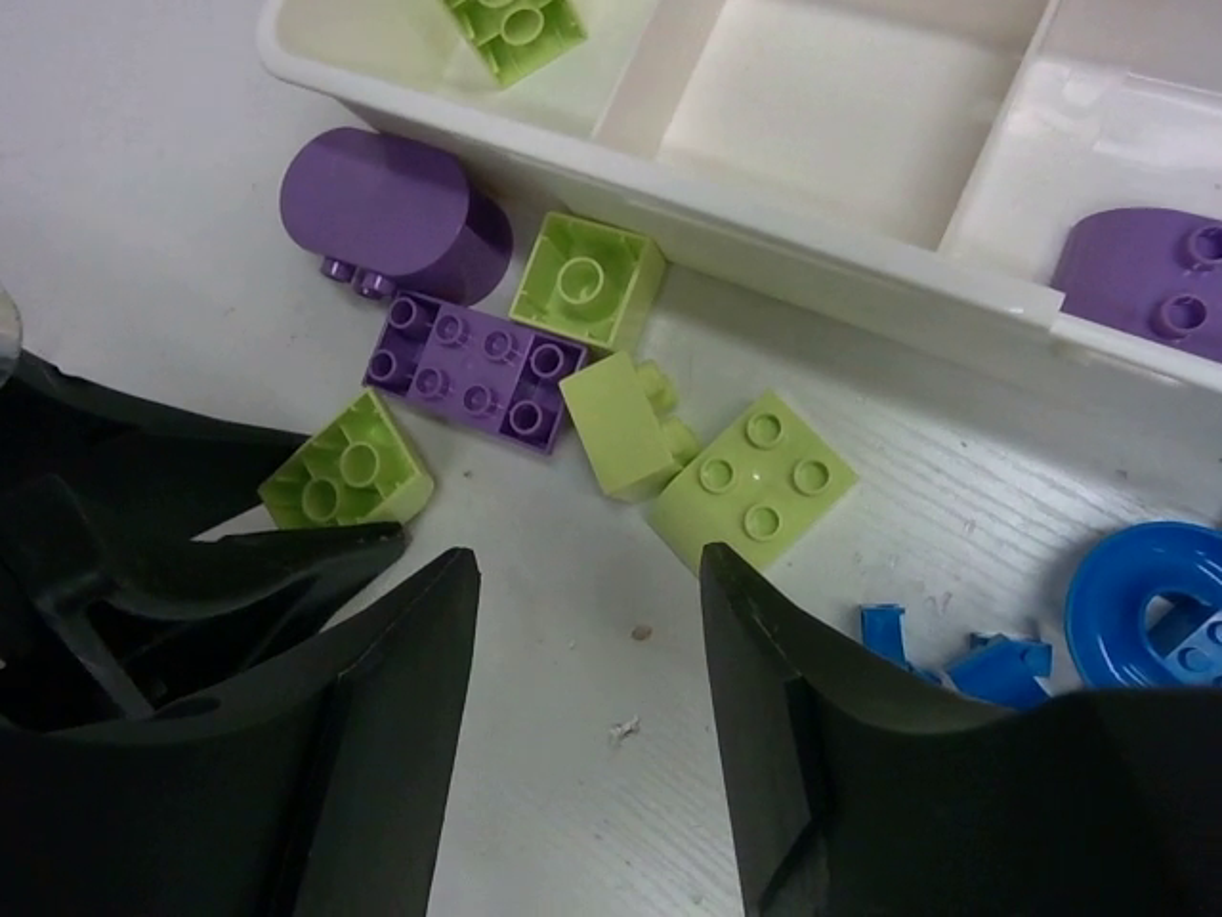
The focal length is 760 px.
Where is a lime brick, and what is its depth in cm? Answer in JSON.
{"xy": [358, 472], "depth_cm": 21.6}
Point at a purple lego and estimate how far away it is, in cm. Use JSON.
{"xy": [392, 214], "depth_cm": 21.0}
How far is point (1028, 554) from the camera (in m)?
0.186
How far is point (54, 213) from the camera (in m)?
0.289
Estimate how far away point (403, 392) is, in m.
0.222
